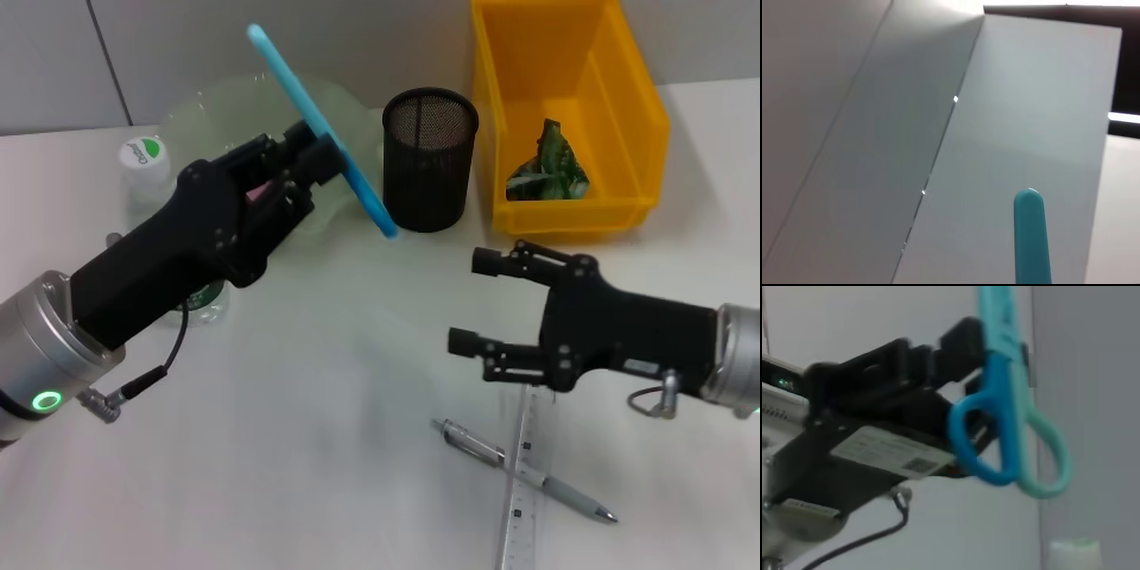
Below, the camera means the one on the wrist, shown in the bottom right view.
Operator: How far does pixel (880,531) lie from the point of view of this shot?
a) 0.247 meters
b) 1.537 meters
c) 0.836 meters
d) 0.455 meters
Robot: c
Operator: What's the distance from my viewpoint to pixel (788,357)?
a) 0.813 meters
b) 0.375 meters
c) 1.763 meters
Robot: a
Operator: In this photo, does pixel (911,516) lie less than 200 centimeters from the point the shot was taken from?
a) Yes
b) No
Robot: a
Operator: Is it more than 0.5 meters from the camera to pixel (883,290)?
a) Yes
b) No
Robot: a
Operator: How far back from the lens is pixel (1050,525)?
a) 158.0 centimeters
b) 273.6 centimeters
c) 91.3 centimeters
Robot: c
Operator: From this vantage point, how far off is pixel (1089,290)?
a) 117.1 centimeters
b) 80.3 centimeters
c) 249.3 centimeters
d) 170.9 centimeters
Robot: b
